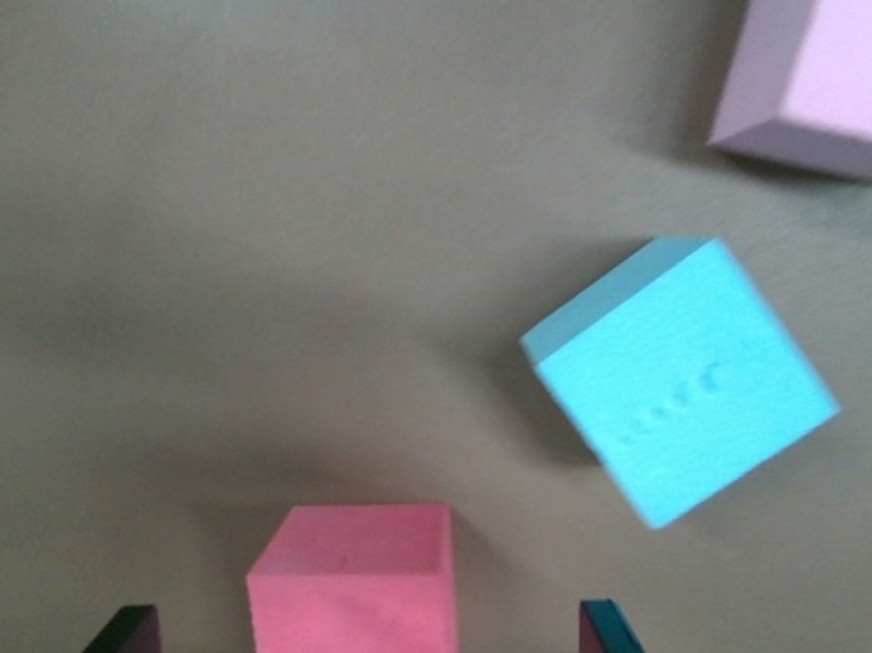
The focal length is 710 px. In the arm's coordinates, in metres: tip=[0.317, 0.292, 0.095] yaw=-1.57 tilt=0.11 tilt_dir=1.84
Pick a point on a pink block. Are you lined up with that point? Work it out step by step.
Pink block: at (350, 585)
Where the gripper would land: (414, 476)
Offset right in the image ≈ -0.013 m
Offset up in the image ≈ -0.013 m
Image right, in the arm's axes = (cos(yaw), sin(yaw)) = (cos(-1.57), sin(-1.57)) = (0.001, -1.000)
Image up, in the arm's axes = (-sin(yaw), cos(yaw)) = (1.000, 0.001)
Move = offset right × image right + offset up × image up = -0.013 × (0.001, -1.000) + (-0.013) × (1.000, 0.001) = (-0.013, 0.013) m
Goal = tip + move = (0.317, 0.292) + (-0.013, 0.013) = (0.304, 0.305) m
Distance to move = √((-0.013)² + 0.013²) = 0.018 m
Lined up (within 0.02 m)? 0.018 < 0.02, so yes
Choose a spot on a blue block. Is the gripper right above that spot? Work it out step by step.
Blue block: at (677, 374)
Where the gripper would land: (414, 476)
Offset right in the image ≈ 0.078 m
Offset up in the image ≈ 0.049 m
Image right, in the arm's axes = (cos(yaw), sin(yaw)) = (cos(-1.57), sin(-1.57)) = (0.001, -1.000)
Image up, in the arm's axes = (-sin(yaw), cos(yaw)) = (1.000, 0.001)
Move = offset right × image right + offset up × image up = 0.078 × (0.001, -1.000) + 0.049 × (1.000, 0.001) = (0.049, -0.078) m
Goal = tip + move = (0.317, 0.292) + (0.049, -0.078) = (0.366, 0.214) m
Distance to move = √(0.049² + (-0.078)²) = 0.092 m
Lined up (within 0.02 m)? 0.092 ≥ 0.02, so no
